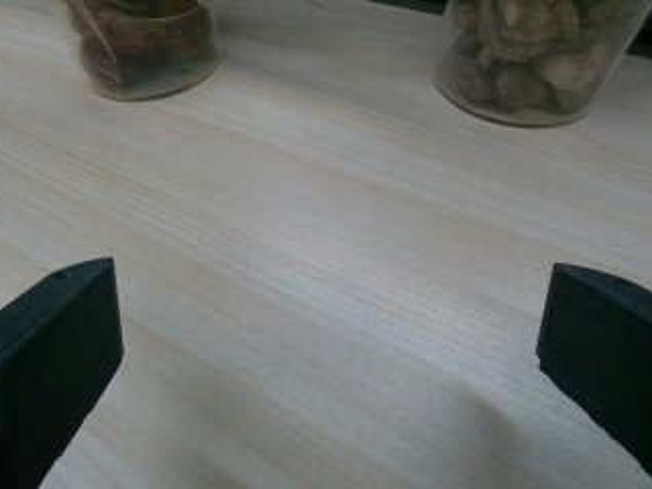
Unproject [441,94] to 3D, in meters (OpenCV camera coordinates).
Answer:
(0.046, -0.061, 0.185)

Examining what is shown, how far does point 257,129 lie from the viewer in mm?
171

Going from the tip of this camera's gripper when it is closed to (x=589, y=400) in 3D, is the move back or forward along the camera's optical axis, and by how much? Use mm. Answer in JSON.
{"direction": "back", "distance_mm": 33}

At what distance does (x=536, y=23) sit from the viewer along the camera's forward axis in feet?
0.471

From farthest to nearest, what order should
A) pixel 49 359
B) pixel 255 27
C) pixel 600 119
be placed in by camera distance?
pixel 255 27 → pixel 600 119 → pixel 49 359

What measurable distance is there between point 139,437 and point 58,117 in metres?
0.143

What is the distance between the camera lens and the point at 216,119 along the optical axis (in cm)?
17.6

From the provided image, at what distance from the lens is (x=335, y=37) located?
21.3 cm

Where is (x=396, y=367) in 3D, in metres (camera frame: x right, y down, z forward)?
(0.018, 0.031, 0.115)

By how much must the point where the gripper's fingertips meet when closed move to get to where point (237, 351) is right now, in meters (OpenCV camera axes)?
(-0.022, 0.022, 0.004)

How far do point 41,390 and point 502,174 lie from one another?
0.485ft

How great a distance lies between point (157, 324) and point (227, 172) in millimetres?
62

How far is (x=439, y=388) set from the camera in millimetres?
112

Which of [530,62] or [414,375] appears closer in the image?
[414,375]

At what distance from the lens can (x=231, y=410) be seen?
107 millimetres

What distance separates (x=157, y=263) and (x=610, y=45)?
16.0 centimetres

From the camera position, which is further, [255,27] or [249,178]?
[255,27]

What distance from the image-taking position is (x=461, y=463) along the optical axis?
102 millimetres

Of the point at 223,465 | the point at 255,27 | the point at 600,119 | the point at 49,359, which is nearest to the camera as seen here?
the point at 49,359

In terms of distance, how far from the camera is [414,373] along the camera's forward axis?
0.374ft

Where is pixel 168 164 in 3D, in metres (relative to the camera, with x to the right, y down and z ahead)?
(-0.059, -0.030, 0.160)

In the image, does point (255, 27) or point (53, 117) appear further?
point (255, 27)

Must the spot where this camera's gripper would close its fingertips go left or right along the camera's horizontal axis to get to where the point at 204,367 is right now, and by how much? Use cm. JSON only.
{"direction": "left", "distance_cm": 3.0}

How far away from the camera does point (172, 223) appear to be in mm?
143

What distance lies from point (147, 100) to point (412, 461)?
0.167 metres

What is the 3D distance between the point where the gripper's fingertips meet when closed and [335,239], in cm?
2.8
